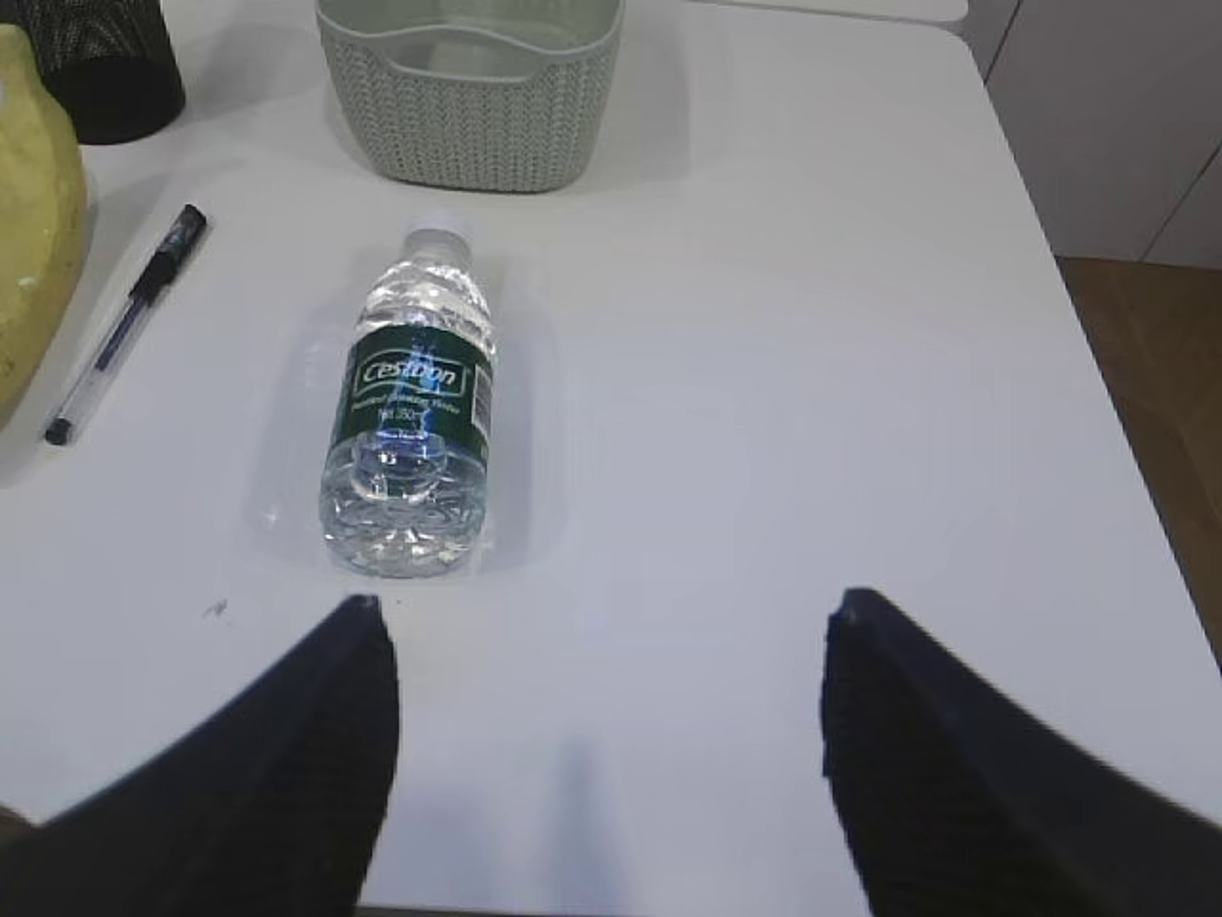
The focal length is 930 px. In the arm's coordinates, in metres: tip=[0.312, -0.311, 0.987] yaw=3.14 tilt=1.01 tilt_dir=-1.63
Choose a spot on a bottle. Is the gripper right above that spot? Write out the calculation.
Bottle: at (411, 426)
Where the gripper would land: (538, 873)
Error right in the image ≈ -0.050 m
Error up in the image ≈ 0.141 m
Image right, in the arm's axes = (cos(yaw), sin(yaw)) = (cos(3.14), sin(3.14)) = (-1.000, 0.002)
Image up, in the arm's axes = (-sin(yaw), cos(yaw)) = (-0.002, -1.000)
Move = error right · image right + error up · image up = -0.050 · (-1.000, 0.002) + 0.141 · (-0.002, -1.000) = (0.050, -0.141) m
Goal = tip + move = (0.312, -0.311) + (0.050, -0.141) = (0.362, -0.452) m
Length of the move = √(0.050² + (-0.141)²) = 0.150 m
Lined up (within 0.02 m)? 0.150 ≥ 0.02, so no
